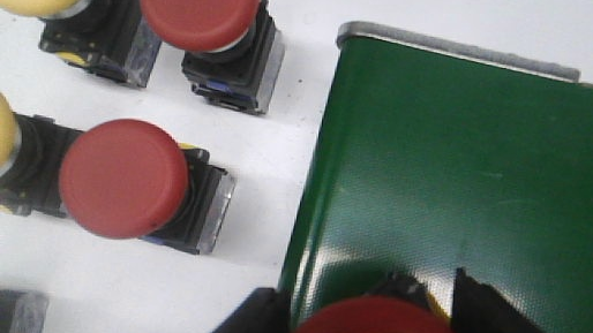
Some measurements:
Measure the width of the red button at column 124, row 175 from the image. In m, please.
0.038 metres.
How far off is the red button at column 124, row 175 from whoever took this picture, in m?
0.174 metres.
